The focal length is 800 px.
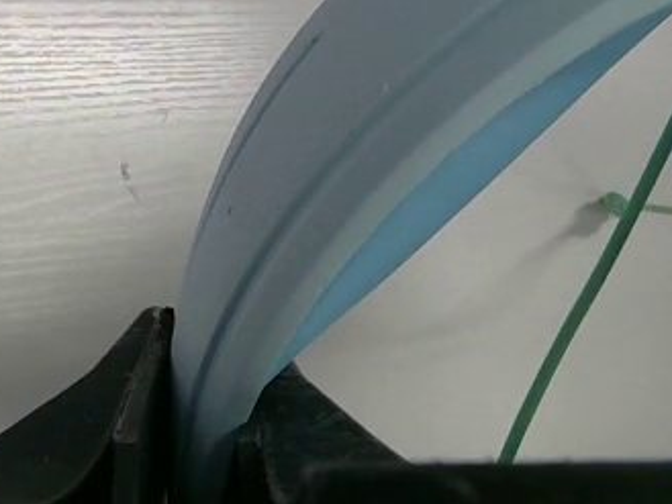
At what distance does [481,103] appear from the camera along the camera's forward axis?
0.283 ft

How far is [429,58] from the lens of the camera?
88 millimetres

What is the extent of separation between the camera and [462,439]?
0.368 metres

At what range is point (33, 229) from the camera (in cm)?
26.4

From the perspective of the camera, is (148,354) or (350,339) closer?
(148,354)

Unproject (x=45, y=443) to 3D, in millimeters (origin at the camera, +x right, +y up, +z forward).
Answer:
(-30, -20, 81)

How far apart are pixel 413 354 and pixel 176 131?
142 millimetres

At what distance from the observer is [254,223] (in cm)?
9.6

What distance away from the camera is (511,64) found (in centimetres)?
8.5

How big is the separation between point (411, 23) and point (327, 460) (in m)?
0.050

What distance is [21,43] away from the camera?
0.267 m

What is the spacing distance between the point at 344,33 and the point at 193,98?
213mm

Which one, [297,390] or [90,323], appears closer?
[297,390]

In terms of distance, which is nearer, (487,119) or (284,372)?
(487,119)

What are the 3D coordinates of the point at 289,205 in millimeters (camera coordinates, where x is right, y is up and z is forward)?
(-6, 5, 92)

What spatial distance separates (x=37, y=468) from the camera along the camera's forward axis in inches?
2.85

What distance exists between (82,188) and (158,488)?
7.45 inches

